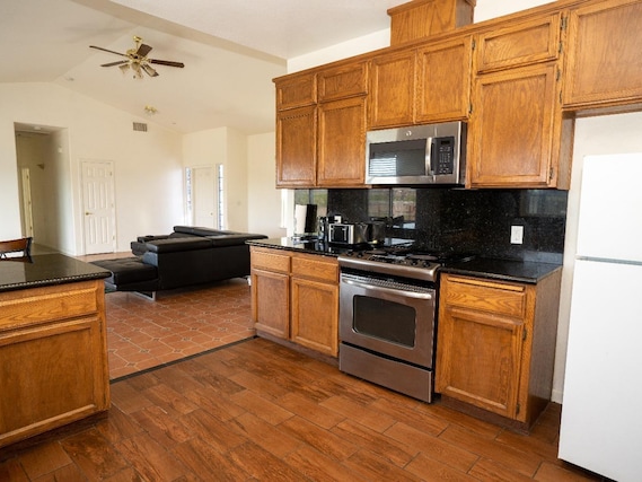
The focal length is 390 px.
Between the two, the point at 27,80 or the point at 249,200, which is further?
the point at 249,200

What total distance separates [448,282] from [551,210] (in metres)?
0.86

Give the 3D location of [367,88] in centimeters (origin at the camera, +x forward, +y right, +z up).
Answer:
(310, 36, 120)

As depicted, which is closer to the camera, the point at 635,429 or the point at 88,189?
the point at 635,429

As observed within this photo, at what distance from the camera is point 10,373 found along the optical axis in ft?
6.57

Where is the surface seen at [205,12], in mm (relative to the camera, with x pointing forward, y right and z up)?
(2989, -873, 1729)

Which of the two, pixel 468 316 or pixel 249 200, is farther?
pixel 249 200

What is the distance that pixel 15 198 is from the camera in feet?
25.5

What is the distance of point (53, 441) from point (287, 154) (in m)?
2.76

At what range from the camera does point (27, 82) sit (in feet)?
25.7

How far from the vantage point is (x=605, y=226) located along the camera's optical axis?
5.91ft

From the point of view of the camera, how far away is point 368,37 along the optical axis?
3413 millimetres

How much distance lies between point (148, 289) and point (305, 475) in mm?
3696

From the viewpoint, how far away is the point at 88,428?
231 cm

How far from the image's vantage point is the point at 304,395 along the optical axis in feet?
8.89

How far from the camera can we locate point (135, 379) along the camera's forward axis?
2908 mm

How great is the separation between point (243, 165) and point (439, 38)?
7.65m

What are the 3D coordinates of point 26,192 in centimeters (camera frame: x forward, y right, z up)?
(1046, -782, 129)

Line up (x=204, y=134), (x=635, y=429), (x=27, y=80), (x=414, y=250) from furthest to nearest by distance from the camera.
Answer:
1. (x=204, y=134)
2. (x=27, y=80)
3. (x=414, y=250)
4. (x=635, y=429)

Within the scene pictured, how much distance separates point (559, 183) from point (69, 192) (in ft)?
31.1

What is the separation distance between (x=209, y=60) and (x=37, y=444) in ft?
19.0

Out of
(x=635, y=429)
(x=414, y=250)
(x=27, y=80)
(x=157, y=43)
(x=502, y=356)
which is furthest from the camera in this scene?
(x=27, y=80)

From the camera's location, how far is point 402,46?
2.85m
